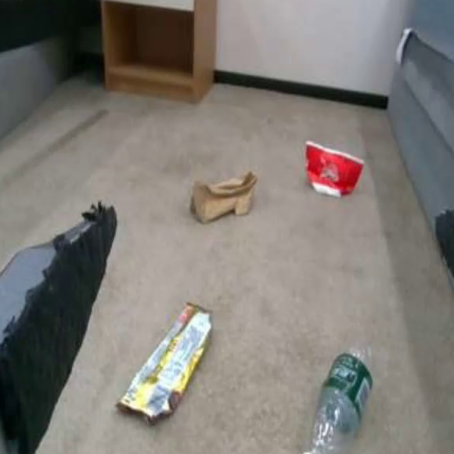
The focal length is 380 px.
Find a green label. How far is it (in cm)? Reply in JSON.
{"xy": [349, 376], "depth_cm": 50.9}
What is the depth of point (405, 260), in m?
0.858
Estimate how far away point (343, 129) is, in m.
1.491
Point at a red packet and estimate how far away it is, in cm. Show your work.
Location: (333, 171)
Edge pixels: (306, 164), (357, 181)
Span in the image = sqrt((357 - 306)**2 + (181 - 164)**2) = 54 px
True span ~ 14.2 cm
Depth = focal length * true span / span in the image = 380 * 14.2 / 54 = 99.9 cm
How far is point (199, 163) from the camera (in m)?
1.152
